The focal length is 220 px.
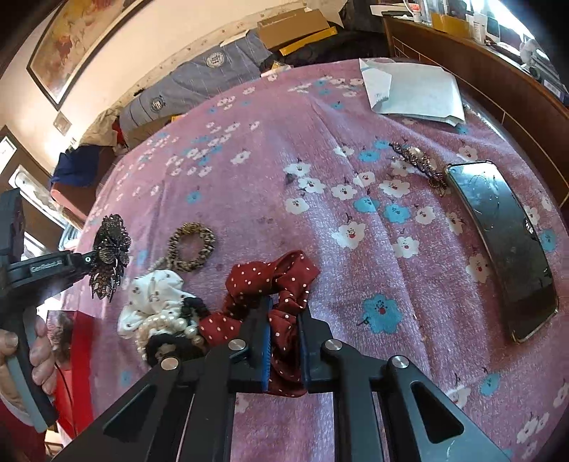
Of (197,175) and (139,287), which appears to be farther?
(197,175)

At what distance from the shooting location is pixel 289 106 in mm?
286

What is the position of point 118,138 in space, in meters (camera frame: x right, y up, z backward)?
(-1.459, 0.965, -1.382)

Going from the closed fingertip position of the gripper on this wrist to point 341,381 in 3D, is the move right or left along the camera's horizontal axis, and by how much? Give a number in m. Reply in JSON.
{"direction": "right", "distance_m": 0.018}

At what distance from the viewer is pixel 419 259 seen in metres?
0.13

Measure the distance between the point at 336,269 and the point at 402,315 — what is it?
0.06 meters

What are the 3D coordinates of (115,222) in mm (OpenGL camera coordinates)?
(-177, 25, -184)

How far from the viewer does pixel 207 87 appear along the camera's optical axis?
109.7cm

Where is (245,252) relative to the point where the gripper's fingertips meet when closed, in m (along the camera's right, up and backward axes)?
(-0.031, 0.030, -0.058)

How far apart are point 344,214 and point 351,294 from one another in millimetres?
66

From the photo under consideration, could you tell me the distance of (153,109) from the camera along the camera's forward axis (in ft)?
3.99

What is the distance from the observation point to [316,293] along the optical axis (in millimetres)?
148

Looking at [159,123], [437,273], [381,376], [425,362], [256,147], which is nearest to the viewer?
[381,376]

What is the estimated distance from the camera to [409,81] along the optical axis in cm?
21.7

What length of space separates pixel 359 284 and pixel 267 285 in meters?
0.06

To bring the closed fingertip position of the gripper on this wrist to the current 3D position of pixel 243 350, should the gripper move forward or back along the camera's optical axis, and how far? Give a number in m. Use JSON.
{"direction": "back", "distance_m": 0.059}

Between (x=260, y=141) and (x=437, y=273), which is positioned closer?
(x=437, y=273)

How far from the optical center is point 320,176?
19.9cm

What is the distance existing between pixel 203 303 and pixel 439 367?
0.19m

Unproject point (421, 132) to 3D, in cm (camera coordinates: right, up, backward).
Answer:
(15.5, 12.5, -18.1)

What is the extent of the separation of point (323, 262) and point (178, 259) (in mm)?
147

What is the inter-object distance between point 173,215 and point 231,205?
0.09m

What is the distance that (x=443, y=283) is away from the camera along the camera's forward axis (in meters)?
0.12

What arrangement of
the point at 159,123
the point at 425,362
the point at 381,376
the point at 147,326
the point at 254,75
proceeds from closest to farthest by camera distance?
the point at 381,376, the point at 425,362, the point at 147,326, the point at 254,75, the point at 159,123

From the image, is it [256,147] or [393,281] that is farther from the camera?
[256,147]

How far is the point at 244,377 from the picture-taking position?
0.200ft

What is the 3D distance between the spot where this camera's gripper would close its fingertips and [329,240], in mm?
64
